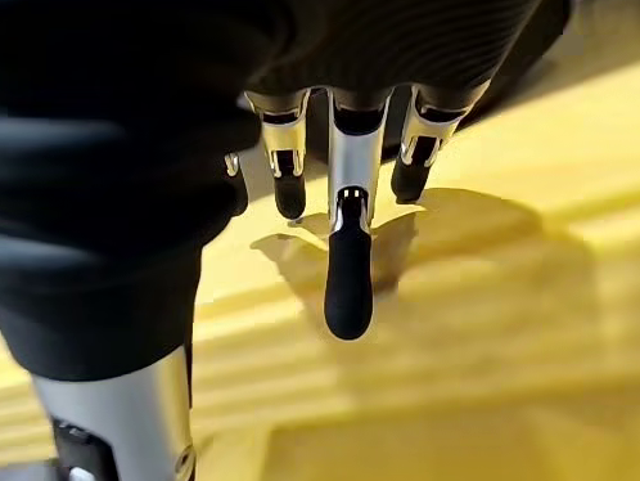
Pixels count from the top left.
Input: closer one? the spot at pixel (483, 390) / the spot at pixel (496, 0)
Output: spot at pixel (496, 0)
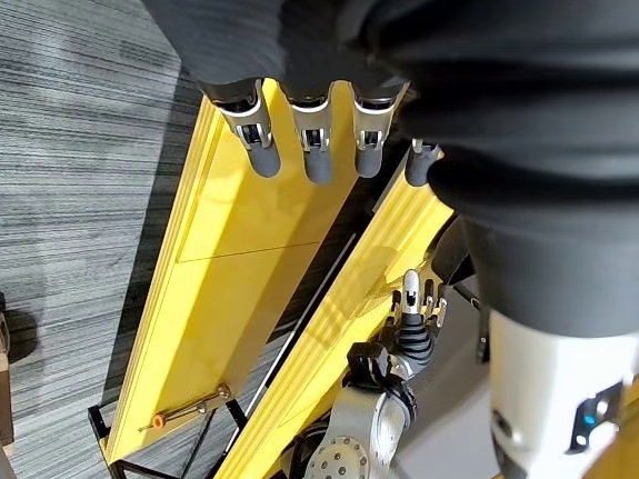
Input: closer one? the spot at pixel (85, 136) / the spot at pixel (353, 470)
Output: spot at pixel (353, 470)
